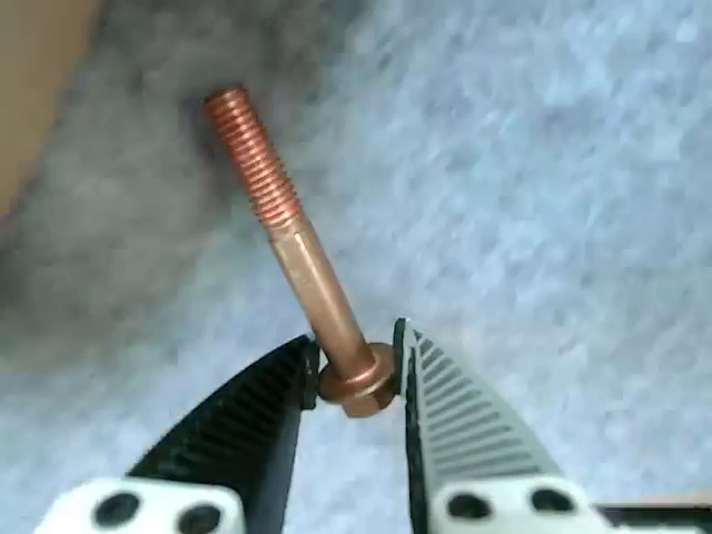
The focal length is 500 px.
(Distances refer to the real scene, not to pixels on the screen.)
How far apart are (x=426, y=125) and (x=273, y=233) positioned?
0.04 m

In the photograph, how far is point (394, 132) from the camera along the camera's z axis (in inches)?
4.06

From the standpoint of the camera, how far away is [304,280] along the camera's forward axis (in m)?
0.10

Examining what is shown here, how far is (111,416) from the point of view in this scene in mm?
149

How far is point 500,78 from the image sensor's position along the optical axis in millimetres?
99

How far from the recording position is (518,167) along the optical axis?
0.362ft

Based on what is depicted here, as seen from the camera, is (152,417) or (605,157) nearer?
(605,157)

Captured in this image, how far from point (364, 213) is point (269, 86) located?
0.111 feet

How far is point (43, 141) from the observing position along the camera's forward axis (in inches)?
3.80

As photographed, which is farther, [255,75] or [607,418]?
[607,418]

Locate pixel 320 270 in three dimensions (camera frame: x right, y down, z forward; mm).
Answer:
(-6, 2, 105)

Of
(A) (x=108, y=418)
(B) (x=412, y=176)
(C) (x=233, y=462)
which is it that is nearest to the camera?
(C) (x=233, y=462)

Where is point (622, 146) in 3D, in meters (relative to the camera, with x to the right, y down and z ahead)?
(0.060, -0.025, 0.110)

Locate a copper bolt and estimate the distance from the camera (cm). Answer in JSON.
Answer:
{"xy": [302, 250], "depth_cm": 10.2}

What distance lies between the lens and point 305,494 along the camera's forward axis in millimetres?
180

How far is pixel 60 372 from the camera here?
5.40 inches

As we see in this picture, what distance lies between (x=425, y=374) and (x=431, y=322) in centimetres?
3.3

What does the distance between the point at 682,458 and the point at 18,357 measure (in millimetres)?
225
